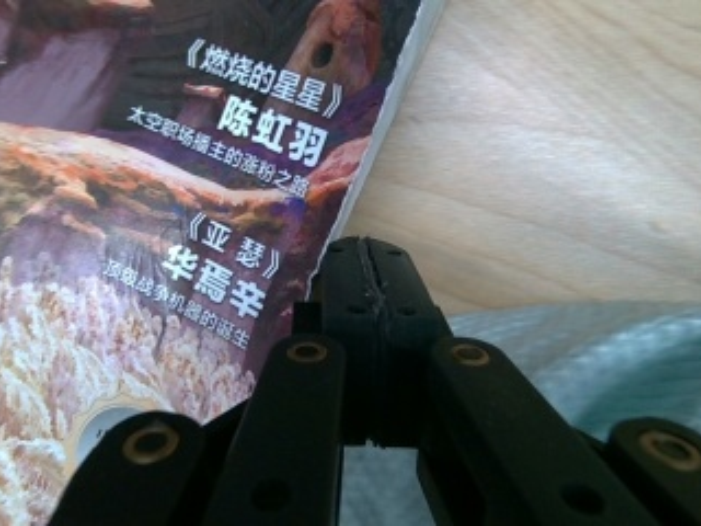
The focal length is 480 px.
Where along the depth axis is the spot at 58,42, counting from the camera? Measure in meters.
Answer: 0.109 meters
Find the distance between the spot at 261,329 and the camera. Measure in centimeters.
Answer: 10.0 centimeters
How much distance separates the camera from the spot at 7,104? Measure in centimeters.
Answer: 11.0 centimeters
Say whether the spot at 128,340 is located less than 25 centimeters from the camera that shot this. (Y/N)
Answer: Y
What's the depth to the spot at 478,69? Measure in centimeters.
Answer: 11.0 centimeters
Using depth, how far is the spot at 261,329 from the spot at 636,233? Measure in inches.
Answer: 3.4 inches
